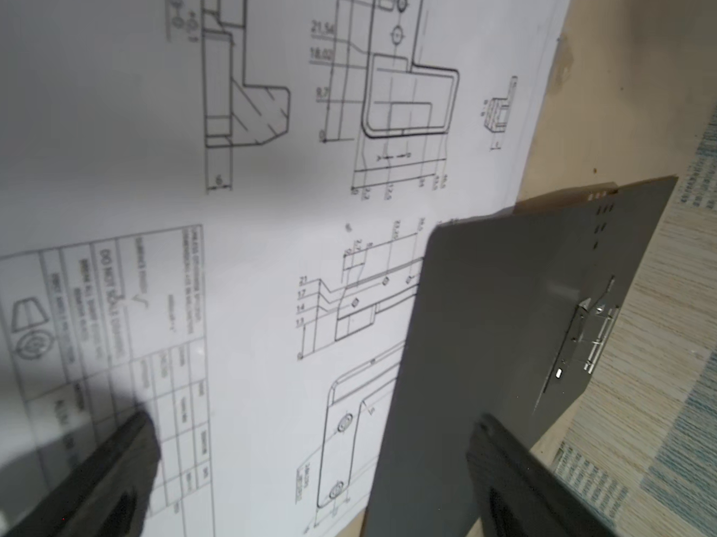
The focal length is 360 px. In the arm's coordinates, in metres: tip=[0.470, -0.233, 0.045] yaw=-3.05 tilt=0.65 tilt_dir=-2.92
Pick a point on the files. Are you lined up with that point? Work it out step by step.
Files: pixel (132, 99)
Where the gripper would land if lowered straight down: (264, 371)
Offset right in the image ≈ -0.025 m
Offset up in the image ≈ 0.078 m
Image right, in the arm's axes = (cos(yaw), sin(yaw)) = (cos(-3.05), sin(-3.05)) = (-0.996, -0.091)
Image up, in the arm's axes = (-sin(yaw), cos(yaw)) = (0.091, -0.996)
Move = offset right × image right + offset up × image up = -0.025 × (-0.996, -0.091) + 0.078 × (0.091, -0.996) = (0.032, -0.075) m
Goal = tip + move = (0.470, -0.233) + (0.032, -0.075) = (0.502, -0.308) m
Distance to move = √(0.032² + (-0.075)²) = 0.082 m
Lined up (within 0.02 m)? 0.082 ≥ 0.02, so no
